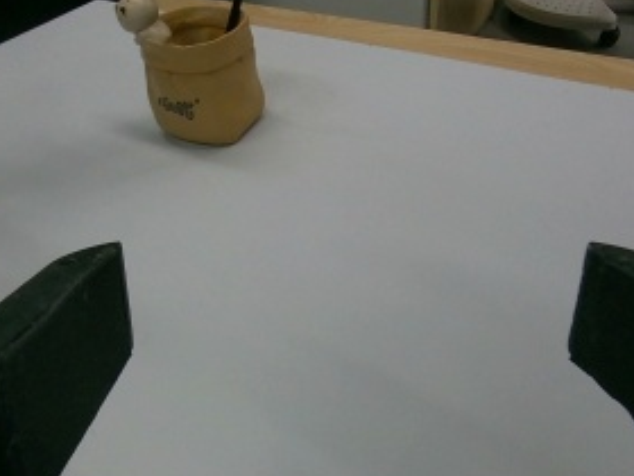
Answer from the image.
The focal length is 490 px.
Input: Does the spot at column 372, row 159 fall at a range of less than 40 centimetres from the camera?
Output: yes
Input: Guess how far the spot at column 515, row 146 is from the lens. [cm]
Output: approximately 32.5 centimetres
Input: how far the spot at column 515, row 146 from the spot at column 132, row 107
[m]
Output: approximately 0.304 metres
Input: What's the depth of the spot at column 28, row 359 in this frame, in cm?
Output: approximately 6.2 centimetres
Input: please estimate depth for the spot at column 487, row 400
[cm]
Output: approximately 20.5 centimetres
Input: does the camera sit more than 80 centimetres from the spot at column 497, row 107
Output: no
